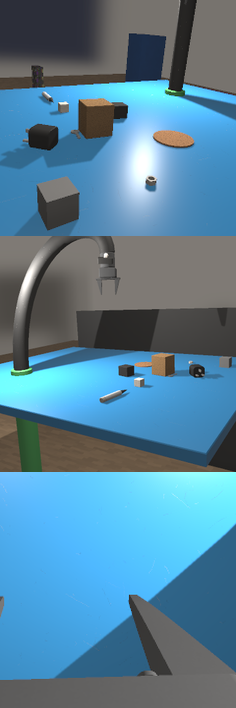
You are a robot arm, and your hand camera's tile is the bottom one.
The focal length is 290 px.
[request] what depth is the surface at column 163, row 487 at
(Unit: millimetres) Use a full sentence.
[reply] Seen from the camera, the surface at column 163, row 487 lies at a depth of 434 mm.
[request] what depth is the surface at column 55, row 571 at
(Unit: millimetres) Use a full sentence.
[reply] Seen from the camera, the surface at column 55, row 571 lies at a depth of 463 mm.
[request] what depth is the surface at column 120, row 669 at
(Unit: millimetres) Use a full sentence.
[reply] Seen from the camera, the surface at column 120, row 669 lies at a depth of 574 mm.
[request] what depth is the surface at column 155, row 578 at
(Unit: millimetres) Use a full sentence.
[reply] Seen from the camera, the surface at column 155, row 578 lies at a depth of 502 mm.
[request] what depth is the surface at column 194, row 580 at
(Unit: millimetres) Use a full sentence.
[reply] Seen from the camera, the surface at column 194, row 580 lies at a depth of 517 mm.
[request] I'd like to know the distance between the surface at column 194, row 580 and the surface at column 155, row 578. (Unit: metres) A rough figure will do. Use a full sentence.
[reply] Measured point to point, the surface at column 194, row 580 and the surface at column 155, row 578 are 0.07 m apart.
